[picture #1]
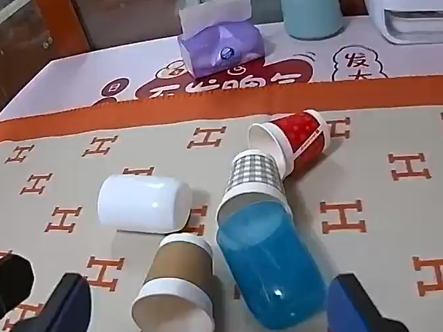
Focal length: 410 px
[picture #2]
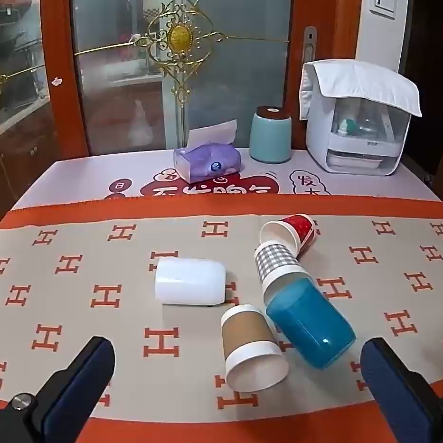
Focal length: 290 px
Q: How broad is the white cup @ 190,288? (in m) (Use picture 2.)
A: 0.063
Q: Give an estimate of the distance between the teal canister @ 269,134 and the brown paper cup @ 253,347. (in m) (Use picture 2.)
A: 0.569
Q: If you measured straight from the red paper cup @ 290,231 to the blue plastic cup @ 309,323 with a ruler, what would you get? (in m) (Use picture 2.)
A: 0.151
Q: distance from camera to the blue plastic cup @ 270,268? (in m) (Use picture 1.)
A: 0.329
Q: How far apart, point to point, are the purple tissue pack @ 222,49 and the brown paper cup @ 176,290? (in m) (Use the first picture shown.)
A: 0.481
